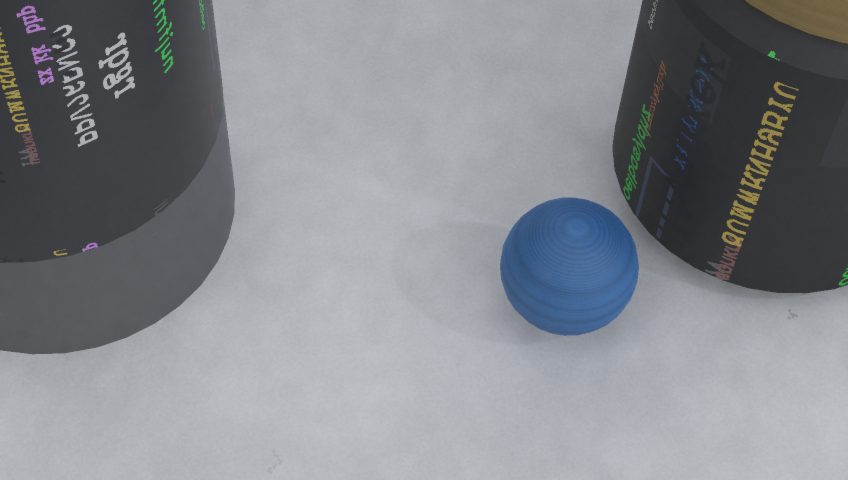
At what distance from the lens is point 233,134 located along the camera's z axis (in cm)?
40.0

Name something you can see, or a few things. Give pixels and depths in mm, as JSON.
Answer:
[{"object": "ball", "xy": [569, 266], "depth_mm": 343}]

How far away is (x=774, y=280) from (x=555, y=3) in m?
0.11

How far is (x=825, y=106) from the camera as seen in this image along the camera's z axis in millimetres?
312

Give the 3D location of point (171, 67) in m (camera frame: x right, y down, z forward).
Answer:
(-0.052, -0.035, 0.308)

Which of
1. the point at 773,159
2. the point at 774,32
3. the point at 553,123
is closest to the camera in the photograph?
the point at 774,32

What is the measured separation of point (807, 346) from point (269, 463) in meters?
0.13

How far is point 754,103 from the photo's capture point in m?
0.32

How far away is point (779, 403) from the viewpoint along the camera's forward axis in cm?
35.9

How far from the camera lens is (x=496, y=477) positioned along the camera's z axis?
34.6cm

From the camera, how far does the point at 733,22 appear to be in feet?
1.02

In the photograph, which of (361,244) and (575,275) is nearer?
(575,275)

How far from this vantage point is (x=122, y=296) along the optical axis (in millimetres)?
350

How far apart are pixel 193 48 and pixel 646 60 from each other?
0.347ft

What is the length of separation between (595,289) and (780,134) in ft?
0.18

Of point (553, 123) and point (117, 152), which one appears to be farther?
point (553, 123)

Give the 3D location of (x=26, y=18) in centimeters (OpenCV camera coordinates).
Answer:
(-7.1, -4.0, 26.9)

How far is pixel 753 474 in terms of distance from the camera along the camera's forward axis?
1.143ft
